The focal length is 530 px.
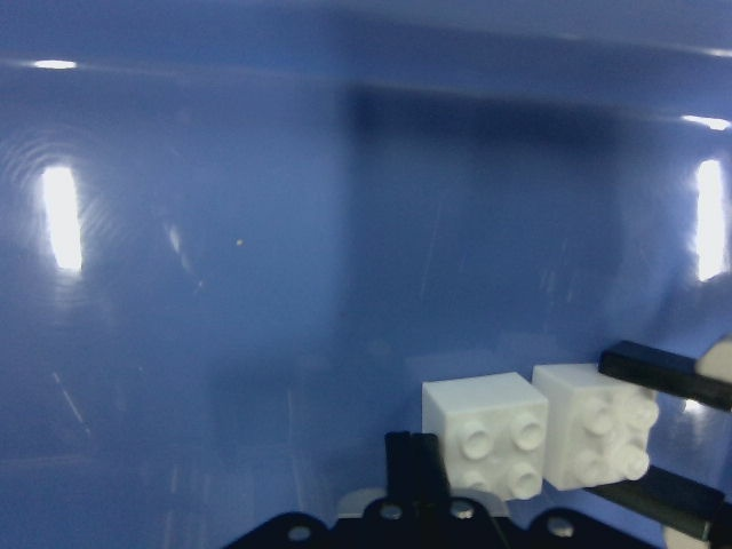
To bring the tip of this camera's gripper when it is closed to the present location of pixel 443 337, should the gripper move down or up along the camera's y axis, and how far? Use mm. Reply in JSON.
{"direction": "up", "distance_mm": 39}

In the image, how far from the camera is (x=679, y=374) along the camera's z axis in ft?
0.488

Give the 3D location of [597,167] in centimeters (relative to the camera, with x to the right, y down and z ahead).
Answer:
(6.8, -3.2, 15.7)

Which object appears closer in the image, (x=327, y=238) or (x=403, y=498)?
(x=403, y=498)

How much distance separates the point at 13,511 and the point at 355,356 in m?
0.100

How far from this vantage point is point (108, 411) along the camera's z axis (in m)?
0.141

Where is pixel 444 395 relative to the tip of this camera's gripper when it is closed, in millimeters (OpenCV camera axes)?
(9, -24, -9)

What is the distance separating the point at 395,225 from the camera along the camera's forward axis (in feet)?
0.481

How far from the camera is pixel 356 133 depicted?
0.452 feet

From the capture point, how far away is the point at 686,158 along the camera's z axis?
0.164 meters

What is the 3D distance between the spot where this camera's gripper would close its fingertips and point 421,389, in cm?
2.3

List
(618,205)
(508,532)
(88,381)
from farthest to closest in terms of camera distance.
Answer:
(618,205) → (88,381) → (508,532)

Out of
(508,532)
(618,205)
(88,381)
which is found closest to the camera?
(508,532)

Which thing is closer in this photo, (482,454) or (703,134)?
(482,454)

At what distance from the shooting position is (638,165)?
160mm

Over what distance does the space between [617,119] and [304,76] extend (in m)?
0.091

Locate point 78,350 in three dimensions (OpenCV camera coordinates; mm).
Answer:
(-74, 19, 135)

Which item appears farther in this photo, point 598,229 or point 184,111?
point 598,229

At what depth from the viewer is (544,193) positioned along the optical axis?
15.5cm

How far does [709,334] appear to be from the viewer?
185 millimetres

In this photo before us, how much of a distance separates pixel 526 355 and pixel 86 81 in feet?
0.465

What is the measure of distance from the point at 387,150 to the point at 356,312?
0.150 feet

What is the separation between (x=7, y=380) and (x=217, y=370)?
0.051 meters

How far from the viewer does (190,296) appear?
0.453ft

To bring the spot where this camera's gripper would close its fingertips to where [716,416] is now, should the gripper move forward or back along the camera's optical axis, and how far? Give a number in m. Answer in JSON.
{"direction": "forward", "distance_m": 0.037}

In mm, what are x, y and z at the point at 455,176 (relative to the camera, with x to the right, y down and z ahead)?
(24, -28, 147)

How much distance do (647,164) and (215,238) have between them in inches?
5.08
